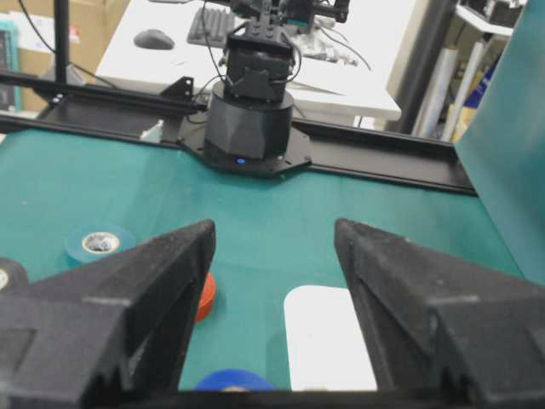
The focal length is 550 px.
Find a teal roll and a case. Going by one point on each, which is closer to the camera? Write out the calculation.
Teal roll: at (100, 242), depth: about 58.4 cm
Case: at (328, 340), depth: about 51.8 cm
Depths: 51.8 < 58.4
Answer: case
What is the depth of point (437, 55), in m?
3.32
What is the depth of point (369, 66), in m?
1.87
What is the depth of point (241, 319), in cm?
52.7
